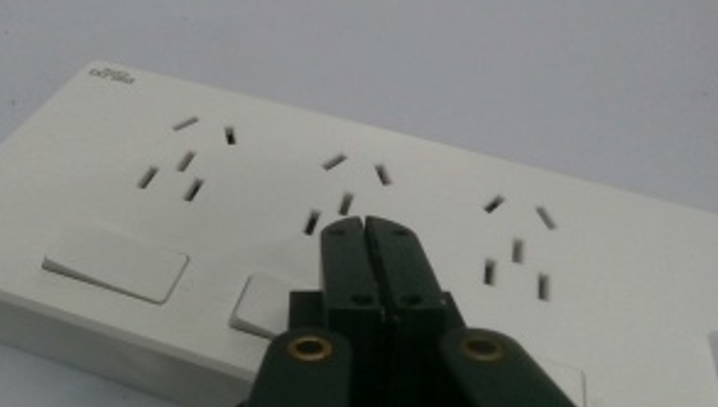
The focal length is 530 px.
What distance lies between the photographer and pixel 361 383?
78 millimetres

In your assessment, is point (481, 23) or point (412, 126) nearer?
point (412, 126)

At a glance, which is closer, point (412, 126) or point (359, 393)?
point (359, 393)

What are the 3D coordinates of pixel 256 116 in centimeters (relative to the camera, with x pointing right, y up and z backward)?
(-3.0, 2.5, -15.5)

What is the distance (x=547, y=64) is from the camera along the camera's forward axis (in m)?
0.246

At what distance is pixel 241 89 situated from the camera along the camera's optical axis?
20.5 cm

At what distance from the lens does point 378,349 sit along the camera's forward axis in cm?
7.8

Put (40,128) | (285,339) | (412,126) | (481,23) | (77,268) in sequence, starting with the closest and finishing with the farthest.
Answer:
(285,339), (77,268), (40,128), (412,126), (481,23)

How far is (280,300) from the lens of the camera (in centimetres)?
11.3

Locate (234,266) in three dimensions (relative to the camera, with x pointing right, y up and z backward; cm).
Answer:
(-2.8, -1.4, -11.7)

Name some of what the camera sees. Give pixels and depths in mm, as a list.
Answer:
- rocker switch (118, 263): 112 mm

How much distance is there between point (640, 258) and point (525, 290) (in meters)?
0.035

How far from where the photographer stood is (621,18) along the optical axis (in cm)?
28.7

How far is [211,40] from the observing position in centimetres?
22.4

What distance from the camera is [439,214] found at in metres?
0.139

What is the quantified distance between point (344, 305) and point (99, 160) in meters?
0.091

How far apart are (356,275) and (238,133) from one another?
0.078 meters

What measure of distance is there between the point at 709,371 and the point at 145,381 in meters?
0.123
